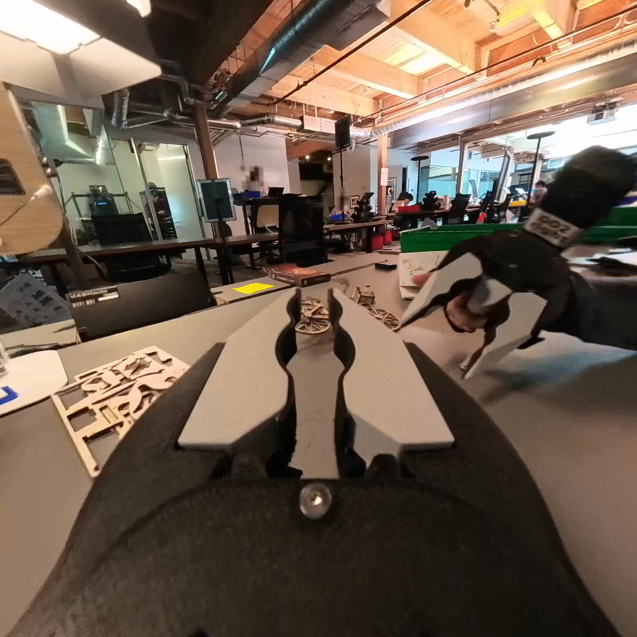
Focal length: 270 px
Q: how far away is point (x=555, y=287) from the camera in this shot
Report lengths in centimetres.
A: 23.0 centimetres.
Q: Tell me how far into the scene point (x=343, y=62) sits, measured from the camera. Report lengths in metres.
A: 4.397 metres.
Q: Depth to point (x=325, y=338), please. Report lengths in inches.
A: 14.8 inches.
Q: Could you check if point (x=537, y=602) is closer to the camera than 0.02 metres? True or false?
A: False.
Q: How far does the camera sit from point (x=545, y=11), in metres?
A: 3.402 metres.
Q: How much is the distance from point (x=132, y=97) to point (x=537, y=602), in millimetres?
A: 6275 millimetres.
